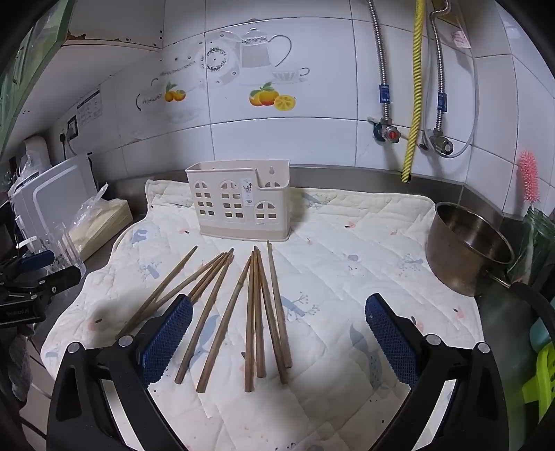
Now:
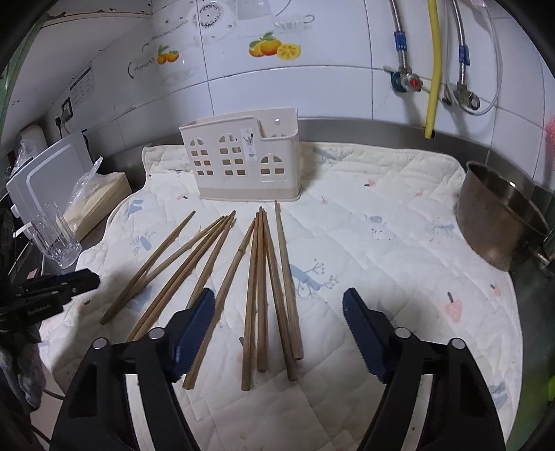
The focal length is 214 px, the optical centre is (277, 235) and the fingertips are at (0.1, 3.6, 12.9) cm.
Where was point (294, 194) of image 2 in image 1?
[284, 235]
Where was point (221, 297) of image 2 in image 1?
[225, 321]
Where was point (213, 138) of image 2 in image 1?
[216, 183]
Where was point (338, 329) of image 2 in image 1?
[319, 345]
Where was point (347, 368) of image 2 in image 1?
[325, 374]
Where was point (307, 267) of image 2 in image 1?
[294, 298]
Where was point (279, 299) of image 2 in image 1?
[272, 323]
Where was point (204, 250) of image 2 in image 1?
[208, 282]
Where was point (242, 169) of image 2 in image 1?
[240, 213]
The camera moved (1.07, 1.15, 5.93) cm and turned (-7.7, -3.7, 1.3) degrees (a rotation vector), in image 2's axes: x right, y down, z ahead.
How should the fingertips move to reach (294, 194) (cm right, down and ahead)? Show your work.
In image 1: (284, 235)
Lens distortion: small
Without the rotation = (284, 235) rotated by (7.7, 3.7, -1.3) degrees = (298, 206)
Parallax in y = 206 - 194 = 12 px
Pixels from centre = 206 - 235 = -29 px
Depth = (focal length × move down - pixels from centre × move ahead) / parallax = (214 × 1.15 - (-29) × 5.93) / 12 = (246.1 - (-171.97)) / 12 = 418.07 / 12 = 34.8 cm
Right of the camera ≈ 2.8 cm
Down from the camera ≈ -6.9 cm
From the fingertips = (right, down, depth) - fingertips = (2.8, -6.9, 34.8) - (0.1, 3.6, 12.9) = (2.7, -10.5, 21.9) cm
If I closed now, would that point be between the fingertips? no
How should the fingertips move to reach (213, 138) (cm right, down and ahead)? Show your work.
In image 1: (216, 183)
Lens distortion: too large to triangulate
Depth by eye ≈ 29.5 cm
Right of the camera ≈ -9.7 cm
Down from the camera ≈ -15.1 cm
From the fingertips = (right, down, depth) - fingertips = (-9.7, -15.1, 29.5) - (0.1, 3.6, 12.9) = (-9.8, -18.7, 16.6) cm
If I closed now, would that point be between the fingertips? no
